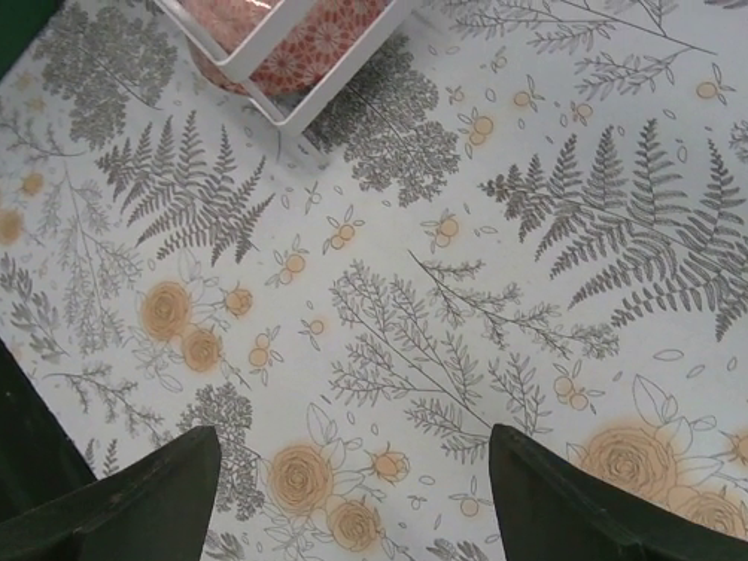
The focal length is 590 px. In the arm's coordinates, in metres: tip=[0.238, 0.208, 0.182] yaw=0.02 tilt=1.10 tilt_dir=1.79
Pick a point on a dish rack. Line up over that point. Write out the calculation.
Dish rack: at (292, 118)
Going straight down, the gripper lands at: (475, 456)
Gap right in the picture ≈ -0.075 m
Gap up in the picture ≈ 0.172 m
Picture right, in the arm's axes = (cos(yaw), sin(yaw)) = (cos(0.02), sin(0.02)) = (1.000, 0.020)
Picture up, in the arm's axes = (-sin(yaw), cos(yaw)) = (-0.020, 1.000)
Move = gap right × picture right + gap up × picture up = -0.075 × (1.000, 0.020) + 0.172 × (-0.020, 1.000) = (-0.078, 0.170) m
Target = tip + move = (0.238, 0.208) + (-0.078, 0.170) = (0.160, 0.378) m
Length of the move = √((-0.078)² + 0.170²) = 0.187 m
Lined up to begin with (within 0.02 m)? 0.187 ≥ 0.02, so no
